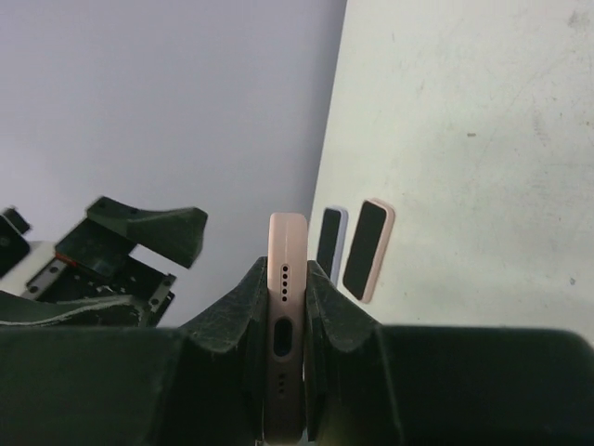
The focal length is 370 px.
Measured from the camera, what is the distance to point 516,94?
1.160 feet

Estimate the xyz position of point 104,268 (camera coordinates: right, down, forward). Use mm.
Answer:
(-151, 37, 287)

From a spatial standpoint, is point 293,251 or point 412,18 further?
point 412,18

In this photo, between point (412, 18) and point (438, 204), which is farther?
point (412, 18)

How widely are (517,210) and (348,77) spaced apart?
45.2cm

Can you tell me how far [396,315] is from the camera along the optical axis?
1.584 feet

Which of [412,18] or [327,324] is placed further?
[412,18]

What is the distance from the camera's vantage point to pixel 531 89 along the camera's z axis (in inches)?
13.37

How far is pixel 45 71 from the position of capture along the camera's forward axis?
2.015 ft

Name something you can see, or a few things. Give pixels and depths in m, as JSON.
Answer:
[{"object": "pink phone case", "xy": [288, 232], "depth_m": 0.119}]

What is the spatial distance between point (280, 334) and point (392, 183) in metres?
0.451

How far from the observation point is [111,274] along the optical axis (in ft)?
0.947

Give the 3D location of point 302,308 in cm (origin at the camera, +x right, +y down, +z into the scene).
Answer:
(0.2, 2.6, 11.1)

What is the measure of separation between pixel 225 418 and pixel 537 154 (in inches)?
14.40

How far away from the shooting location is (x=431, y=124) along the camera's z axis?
463mm

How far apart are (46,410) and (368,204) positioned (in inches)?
21.44

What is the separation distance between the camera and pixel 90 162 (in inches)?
25.98

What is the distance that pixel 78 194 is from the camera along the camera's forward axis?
26.06 inches
